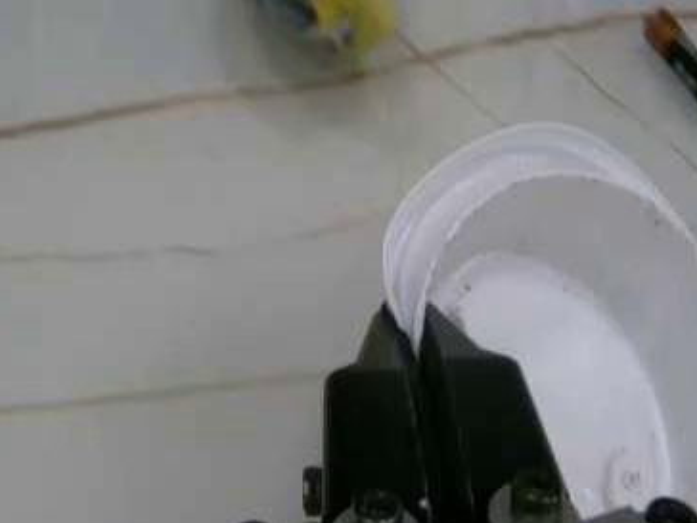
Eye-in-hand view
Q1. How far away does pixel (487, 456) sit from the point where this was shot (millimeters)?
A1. 102 millimetres

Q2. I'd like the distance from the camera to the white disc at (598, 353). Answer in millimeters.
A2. 159 millimetres

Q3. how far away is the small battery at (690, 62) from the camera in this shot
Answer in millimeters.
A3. 230 millimetres

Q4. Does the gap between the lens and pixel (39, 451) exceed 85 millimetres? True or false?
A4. true

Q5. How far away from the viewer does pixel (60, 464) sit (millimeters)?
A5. 152 millimetres

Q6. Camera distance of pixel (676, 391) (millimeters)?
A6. 153 millimetres

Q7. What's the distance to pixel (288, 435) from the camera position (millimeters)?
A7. 155 millimetres

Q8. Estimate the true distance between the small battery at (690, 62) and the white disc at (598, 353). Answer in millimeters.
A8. 117 millimetres

